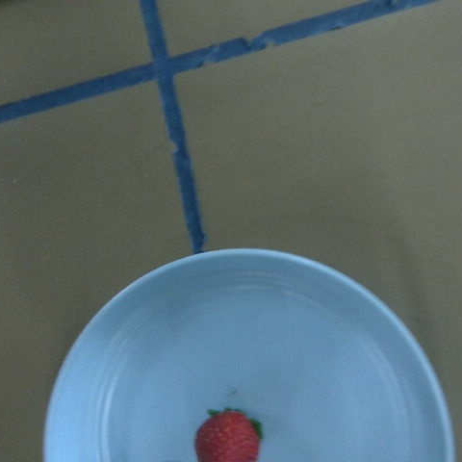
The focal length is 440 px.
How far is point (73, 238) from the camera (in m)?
0.252
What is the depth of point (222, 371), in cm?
23.8
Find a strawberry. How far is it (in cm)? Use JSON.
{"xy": [228, 437], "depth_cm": 22.7}
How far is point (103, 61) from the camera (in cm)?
25.3
